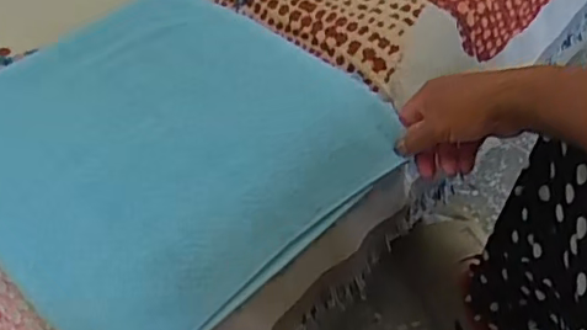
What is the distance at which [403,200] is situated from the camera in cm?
71.4

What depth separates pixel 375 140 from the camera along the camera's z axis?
24.51 inches

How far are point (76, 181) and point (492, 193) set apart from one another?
69.6 cm

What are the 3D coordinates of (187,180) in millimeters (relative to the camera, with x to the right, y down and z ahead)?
(-88, 13, 566)

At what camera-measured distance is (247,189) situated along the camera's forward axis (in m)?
0.56

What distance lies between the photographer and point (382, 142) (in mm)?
626

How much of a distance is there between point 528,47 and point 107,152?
1.624ft

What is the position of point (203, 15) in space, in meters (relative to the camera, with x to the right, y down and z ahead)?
(-0.091, -0.152, 0.692)

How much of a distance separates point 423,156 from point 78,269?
1.009 ft

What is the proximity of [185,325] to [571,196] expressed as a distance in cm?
32.1

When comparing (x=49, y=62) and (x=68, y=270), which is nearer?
(x=68, y=270)

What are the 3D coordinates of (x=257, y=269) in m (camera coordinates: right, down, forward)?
(-0.028, 0.082, 0.546)

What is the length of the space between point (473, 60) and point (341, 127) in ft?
0.59

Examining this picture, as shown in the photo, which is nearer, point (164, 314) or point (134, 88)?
point (164, 314)

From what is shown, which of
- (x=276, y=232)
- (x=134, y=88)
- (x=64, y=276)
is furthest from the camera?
(x=134, y=88)

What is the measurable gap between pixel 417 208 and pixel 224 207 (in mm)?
286

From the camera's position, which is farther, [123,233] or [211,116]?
[211,116]

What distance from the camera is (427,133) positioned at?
59.0cm

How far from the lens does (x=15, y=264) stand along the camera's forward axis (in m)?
0.51

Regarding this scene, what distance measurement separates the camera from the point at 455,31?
69.1cm

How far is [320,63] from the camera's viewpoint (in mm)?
686

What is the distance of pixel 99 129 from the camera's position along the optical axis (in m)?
0.58

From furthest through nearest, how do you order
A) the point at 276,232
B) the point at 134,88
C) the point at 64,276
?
1. the point at 134,88
2. the point at 276,232
3. the point at 64,276
